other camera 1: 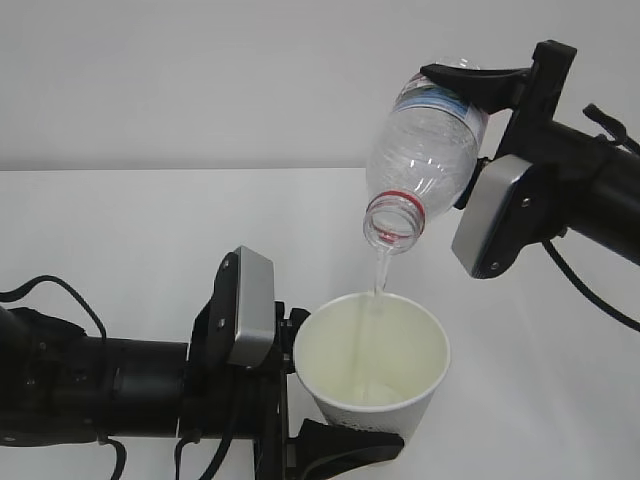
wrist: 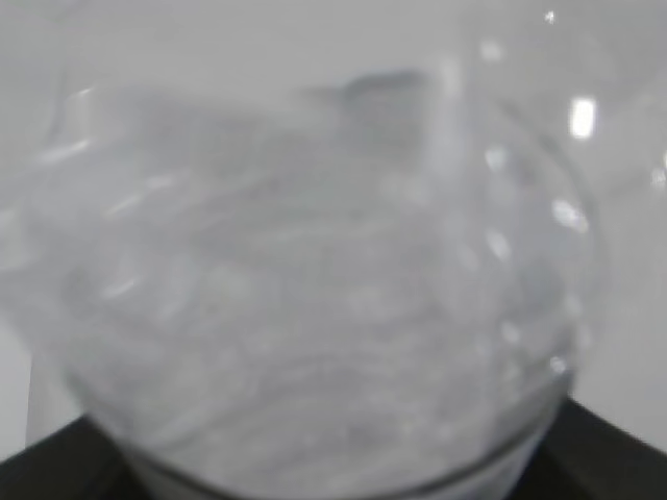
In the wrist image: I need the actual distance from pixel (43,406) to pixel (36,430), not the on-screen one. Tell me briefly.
About 1.8 cm, straight-line.
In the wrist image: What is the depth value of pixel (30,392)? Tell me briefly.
Depth: 40.8 cm.
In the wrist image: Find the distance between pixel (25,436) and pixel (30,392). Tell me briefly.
Just about 3.5 cm.
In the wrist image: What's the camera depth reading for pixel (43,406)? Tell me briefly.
Looks like 40.8 cm.
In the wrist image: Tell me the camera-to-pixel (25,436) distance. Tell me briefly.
Somewhere near 38.9 cm.
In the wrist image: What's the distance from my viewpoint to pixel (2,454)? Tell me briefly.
I'd say 35.9 cm.
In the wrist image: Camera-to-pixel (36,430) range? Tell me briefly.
Looks like 39.9 cm.
